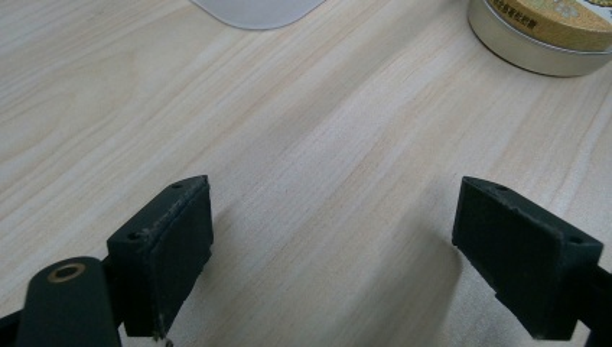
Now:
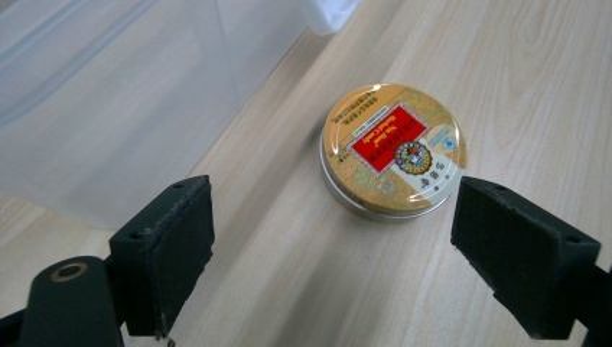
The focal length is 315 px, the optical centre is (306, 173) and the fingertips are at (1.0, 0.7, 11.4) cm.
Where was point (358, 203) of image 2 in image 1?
[527, 27]
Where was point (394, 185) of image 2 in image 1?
[576, 11]
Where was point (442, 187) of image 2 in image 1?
out of view
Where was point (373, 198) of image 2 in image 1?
[551, 17]
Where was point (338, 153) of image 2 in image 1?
out of view
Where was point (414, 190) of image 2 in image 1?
[602, 18]
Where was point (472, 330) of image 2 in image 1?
out of view
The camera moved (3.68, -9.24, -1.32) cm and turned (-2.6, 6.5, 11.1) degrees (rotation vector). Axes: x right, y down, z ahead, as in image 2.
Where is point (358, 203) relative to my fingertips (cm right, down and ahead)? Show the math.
In image 1: (527, 27)
Lens distortion: small
Without the rotation = (527, 27) rotated by (2.6, -6.5, -11.1) degrees = (451, -16)
Shift in y = -16 - 203 = -219 px
Pixels from centre = -16 - 173 = -189 px
Depth = (focal length * move down - pixels from centre * move ahead) / shift = (315 * (-9.24) - (-189) * (-1.32)) / (-219) = (-2910.6 - 249.48) / (-219) = -3160.08 / (-219) = 14.4 cm
Right of the camera = (x - centre x) * depth / focal length = (358 - 306) * 14.4 / 315 = 2.4 cm
Down from the camera = (y - centre y) * depth / focal length = (203 - 173) * 14.4 / 315 = 1.4 cm
From the fingertips = (right, down, depth) - fingertips = (2.4, 1.4, 14.4) - (1.0, 0.7, 11.4) = (1.4, 0.7, 3.0) cm
Between the fingers? no
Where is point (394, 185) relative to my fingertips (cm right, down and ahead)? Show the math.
In image 1: (576, 11)
Lens distortion: small
Without the rotation = (576, 11) rotated by (2.6, -6.5, -11.1) degrees = (491, -37)
Shift in y = -37 - 185 = -222 px
Pixels from centre = -37 - 173 = -210 px
Depth = (focal length * move down - pixels from centre * move ahead) / shift = (315 * (-9.24) - (-210) * (-1.32)) / (-222) = (-2910.6 - 277.2) / (-222) = -3187.8 / (-222) = 14.4 cm
Right of the camera = (x - centre x) * depth / focal length = (394 - 306) * 14.4 / 315 = 4.0 cm
Down from the camera = (y - centre y) * depth / focal length = (185 - 173) * 14.4 / 315 = 0.5 cm
From the fingertips = (right, down, depth) - fingertips = (4.0, 0.5, 14.4) - (1.0, 0.7, 11.4) = (3.0, -0.2, 3.0) cm
Between the fingers? no
